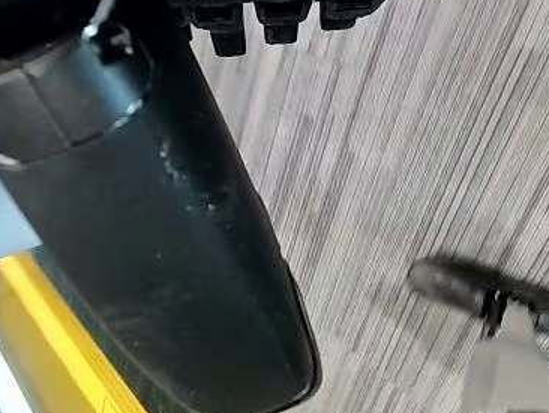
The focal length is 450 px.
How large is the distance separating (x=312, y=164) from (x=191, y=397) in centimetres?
70.4

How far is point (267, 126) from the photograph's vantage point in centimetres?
82.3

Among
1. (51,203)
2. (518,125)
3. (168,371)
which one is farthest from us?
(518,125)

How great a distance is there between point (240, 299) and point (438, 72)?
0.625 m

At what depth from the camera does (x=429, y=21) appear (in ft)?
2.012

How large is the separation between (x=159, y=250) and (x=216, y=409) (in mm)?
38

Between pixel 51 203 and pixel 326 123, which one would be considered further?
pixel 326 123

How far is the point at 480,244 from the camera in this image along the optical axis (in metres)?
0.637

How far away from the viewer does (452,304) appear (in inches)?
25.73

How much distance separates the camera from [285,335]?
84 millimetres

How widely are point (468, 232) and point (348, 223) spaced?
17.9 centimetres

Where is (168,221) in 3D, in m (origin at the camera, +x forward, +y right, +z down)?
(0.063, -0.015, 0.002)

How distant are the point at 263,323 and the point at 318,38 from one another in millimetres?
709

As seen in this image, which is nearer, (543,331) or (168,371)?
(168,371)

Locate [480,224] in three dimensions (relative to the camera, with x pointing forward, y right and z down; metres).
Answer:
(0.633, 0.270, 0.020)

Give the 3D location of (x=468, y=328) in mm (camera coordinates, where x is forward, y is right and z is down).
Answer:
(666, 262, 162)

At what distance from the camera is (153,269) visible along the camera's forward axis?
67 mm

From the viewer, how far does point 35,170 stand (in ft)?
0.182

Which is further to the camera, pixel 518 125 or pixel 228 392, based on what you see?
pixel 518 125

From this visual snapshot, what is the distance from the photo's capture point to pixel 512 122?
0.586m

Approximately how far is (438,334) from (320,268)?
0.205 m

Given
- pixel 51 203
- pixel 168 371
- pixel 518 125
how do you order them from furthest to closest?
pixel 518 125, pixel 168 371, pixel 51 203

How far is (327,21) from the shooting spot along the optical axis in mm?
111
